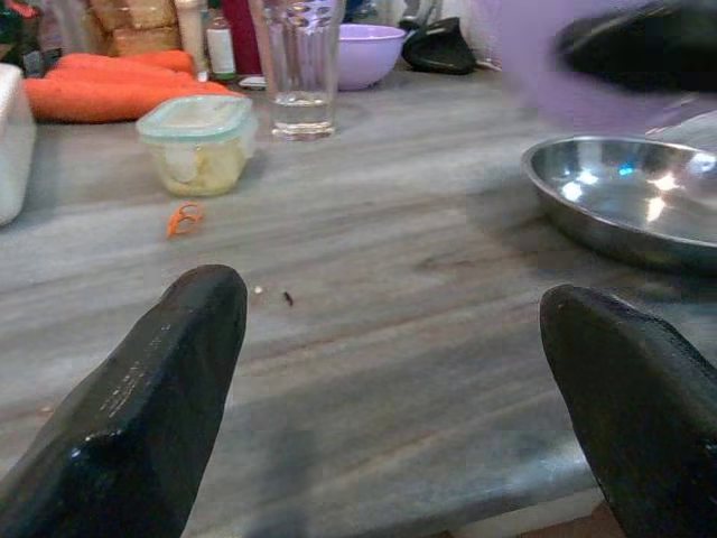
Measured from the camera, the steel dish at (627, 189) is 0.297 metres away.
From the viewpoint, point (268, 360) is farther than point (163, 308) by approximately 0.105 metres.
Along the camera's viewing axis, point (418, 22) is 0.660 metres out.
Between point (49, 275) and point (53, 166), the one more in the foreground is point (49, 275).
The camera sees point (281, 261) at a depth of 0.241 metres.
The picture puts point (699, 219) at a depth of 0.272 metres.
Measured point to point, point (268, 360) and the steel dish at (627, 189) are 0.257 metres apart.
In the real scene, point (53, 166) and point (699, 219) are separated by 0.448 metres, point to point.
